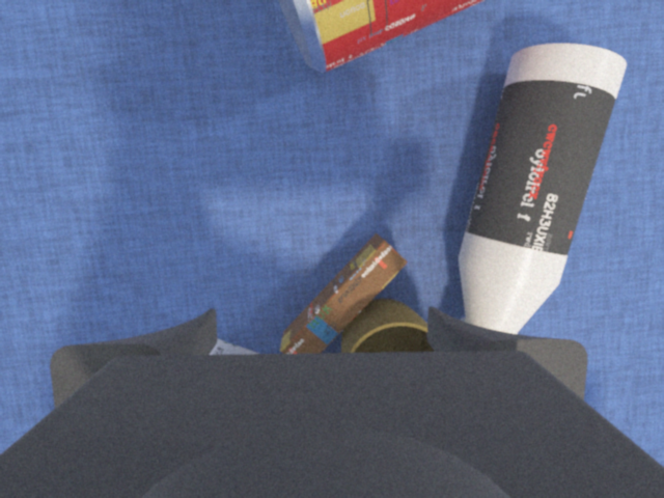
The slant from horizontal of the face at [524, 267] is 11°.
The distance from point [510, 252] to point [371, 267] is 64 millimeters.
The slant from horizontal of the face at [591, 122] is 16°.
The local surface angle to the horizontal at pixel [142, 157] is 0°.
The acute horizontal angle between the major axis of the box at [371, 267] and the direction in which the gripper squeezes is 47°.
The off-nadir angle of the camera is 10°.
